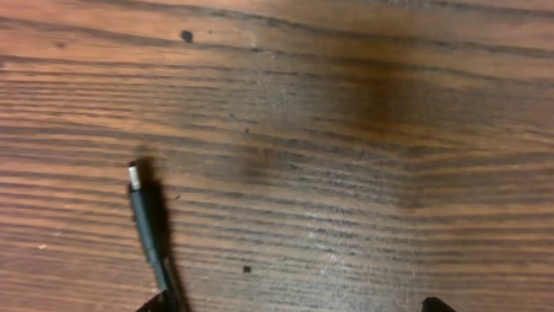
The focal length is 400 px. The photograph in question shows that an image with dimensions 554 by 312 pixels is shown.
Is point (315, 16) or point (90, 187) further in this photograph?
point (90, 187)

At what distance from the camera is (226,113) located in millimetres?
121

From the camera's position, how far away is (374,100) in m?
0.11

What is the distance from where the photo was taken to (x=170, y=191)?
0.13 m

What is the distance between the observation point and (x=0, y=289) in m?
0.16

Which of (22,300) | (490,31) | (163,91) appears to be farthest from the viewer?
(22,300)

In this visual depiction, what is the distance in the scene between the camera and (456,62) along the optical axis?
105 millimetres

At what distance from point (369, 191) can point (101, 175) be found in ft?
0.29

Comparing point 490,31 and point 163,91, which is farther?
point 163,91

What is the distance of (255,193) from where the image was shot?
0.13 m

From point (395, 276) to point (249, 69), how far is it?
0.265ft

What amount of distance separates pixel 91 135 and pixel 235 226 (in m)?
0.05

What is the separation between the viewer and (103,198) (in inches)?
5.41

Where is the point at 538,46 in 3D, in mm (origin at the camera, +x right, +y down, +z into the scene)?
(69, -29, 100)

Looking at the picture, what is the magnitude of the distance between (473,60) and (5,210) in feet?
0.53

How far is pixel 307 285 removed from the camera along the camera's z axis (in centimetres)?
13.4

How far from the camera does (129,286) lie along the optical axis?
0.15 metres

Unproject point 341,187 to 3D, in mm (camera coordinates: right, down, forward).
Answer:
(20, 10, 121)

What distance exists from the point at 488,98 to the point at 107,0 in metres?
0.11

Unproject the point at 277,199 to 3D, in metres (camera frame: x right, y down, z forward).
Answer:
(0.000, 0.014, 0.126)

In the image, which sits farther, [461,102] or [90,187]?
[90,187]

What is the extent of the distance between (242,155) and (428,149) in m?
0.06

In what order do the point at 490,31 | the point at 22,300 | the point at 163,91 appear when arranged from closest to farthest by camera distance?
the point at 490,31 < the point at 163,91 < the point at 22,300
